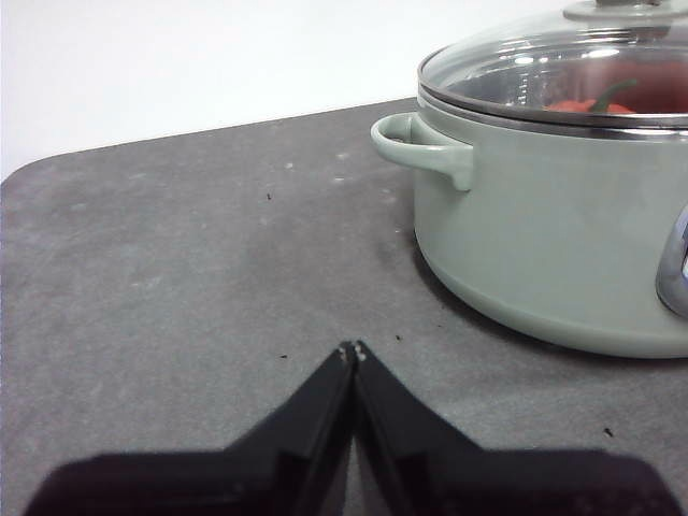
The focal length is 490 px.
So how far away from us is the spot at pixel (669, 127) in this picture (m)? About 0.192 m from the camera.
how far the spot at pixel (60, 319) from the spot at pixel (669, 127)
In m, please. Roughly 0.394 m.
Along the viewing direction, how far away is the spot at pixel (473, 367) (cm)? It's 28.2 cm away.
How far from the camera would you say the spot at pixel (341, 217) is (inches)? I'd say 18.0 in.
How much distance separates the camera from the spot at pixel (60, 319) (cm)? About 36.4 cm.
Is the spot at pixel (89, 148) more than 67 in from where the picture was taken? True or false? false
